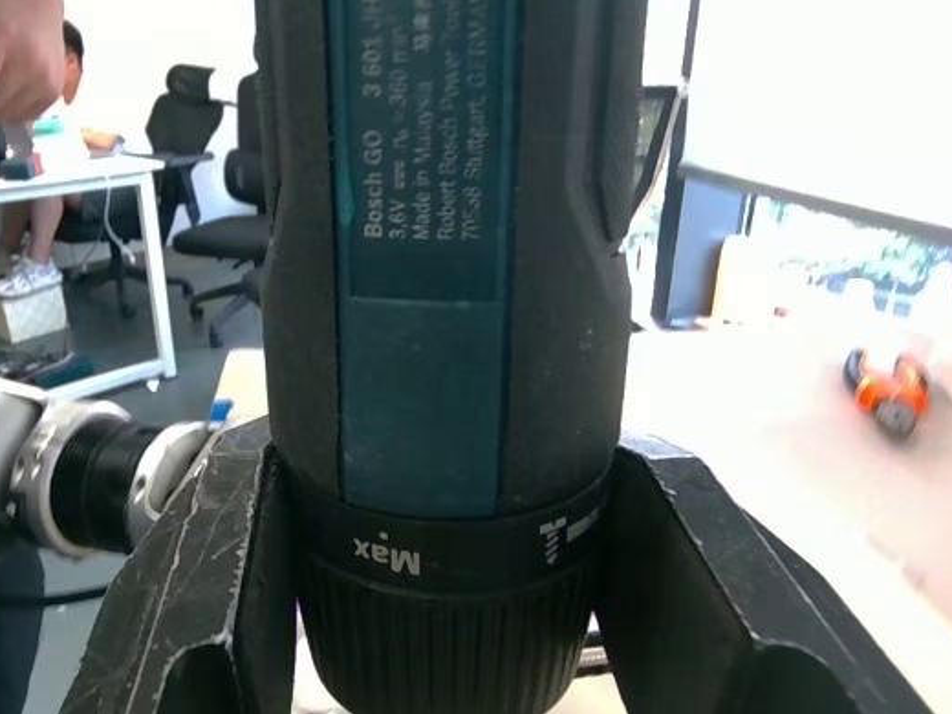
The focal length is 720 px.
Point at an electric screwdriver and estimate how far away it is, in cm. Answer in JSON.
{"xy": [449, 88], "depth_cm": 5.9}
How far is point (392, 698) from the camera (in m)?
0.082
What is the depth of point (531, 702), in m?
0.084
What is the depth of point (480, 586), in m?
0.071
